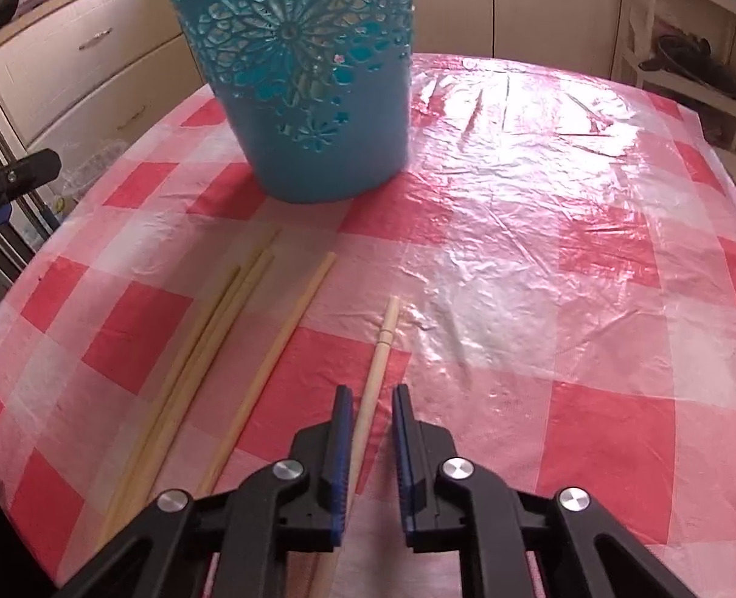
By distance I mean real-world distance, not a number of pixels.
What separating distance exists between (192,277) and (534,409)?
0.173 m

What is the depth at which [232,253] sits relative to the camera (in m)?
0.190

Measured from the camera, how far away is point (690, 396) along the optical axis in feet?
0.343

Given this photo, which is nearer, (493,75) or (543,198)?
(543,198)

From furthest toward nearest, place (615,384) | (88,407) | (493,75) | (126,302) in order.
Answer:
1. (493,75)
2. (126,302)
3. (88,407)
4. (615,384)

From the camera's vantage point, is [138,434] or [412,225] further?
[412,225]

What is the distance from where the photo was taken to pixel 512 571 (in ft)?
0.155

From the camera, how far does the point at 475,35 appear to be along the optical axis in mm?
875

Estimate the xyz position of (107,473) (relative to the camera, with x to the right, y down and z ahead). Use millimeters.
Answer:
(-114, 75, 120)

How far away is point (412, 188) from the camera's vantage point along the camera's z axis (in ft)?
0.662

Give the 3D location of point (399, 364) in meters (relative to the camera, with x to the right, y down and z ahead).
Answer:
(0.012, 0.025, 0.140)

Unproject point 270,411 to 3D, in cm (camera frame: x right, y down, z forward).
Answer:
(-3.7, 4.3, 13.4)

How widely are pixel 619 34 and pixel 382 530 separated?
1.224 metres

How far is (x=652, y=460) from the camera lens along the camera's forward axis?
0.313ft

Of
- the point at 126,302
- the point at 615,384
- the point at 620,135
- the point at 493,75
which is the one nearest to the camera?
the point at 615,384

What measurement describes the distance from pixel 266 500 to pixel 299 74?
0.510 ft

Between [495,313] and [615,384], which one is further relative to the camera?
[495,313]

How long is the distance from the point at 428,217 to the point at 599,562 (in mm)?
167

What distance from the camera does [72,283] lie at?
197 millimetres

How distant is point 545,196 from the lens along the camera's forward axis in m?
0.185

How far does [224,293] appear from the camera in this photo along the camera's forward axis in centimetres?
17.3

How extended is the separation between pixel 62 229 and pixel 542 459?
14.51 inches

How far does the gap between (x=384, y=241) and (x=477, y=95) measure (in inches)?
7.20
